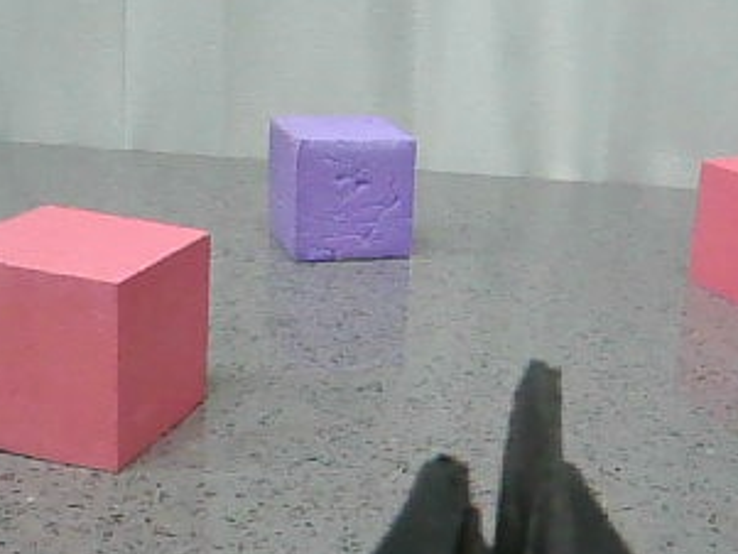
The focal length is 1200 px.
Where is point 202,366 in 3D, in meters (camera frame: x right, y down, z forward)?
(-0.056, 0.030, 0.419)

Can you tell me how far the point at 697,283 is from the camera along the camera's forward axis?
1.891 ft

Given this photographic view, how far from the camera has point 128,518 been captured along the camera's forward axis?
34.8cm

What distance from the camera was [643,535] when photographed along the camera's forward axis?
0.343 metres

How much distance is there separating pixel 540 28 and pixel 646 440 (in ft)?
1.368

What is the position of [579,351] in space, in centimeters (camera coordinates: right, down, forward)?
(8.6, 3.1, 48.3)

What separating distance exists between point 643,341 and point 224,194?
0.972 feet

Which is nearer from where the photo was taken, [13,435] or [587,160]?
[13,435]

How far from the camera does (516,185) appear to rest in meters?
0.767

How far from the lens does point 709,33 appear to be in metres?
0.750

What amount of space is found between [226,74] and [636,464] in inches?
18.82

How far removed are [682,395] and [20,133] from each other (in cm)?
51.9

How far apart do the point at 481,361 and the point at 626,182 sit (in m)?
0.354

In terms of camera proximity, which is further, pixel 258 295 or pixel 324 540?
pixel 258 295

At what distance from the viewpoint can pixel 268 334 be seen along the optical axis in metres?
0.491

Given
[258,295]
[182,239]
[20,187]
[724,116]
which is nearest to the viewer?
[182,239]

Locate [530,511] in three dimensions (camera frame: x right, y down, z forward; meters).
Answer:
(0.014, 0.021, 0.107)

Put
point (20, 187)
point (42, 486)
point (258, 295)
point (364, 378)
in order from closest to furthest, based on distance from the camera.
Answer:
point (42, 486)
point (364, 378)
point (258, 295)
point (20, 187)

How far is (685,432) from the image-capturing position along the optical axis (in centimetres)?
41.1

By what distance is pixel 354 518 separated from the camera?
0.350 meters

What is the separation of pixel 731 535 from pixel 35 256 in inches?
8.73

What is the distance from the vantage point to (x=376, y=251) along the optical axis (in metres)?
0.593
